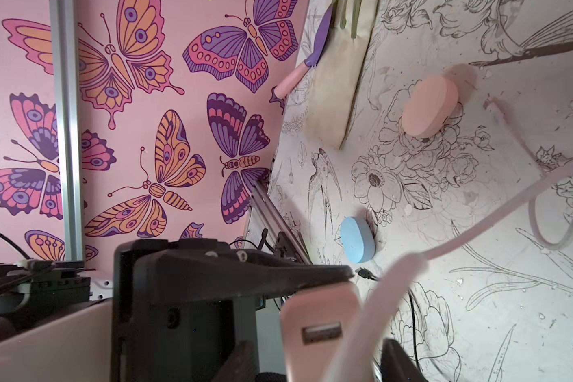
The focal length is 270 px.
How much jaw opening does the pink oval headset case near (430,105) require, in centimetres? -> Somewhere near 4.3 cm.
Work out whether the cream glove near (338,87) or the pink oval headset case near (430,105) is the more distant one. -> That's the cream glove.
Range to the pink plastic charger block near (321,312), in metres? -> Somewhere near 0.084 m.
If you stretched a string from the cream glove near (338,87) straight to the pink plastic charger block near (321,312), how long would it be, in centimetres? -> 39.6 cm or so.
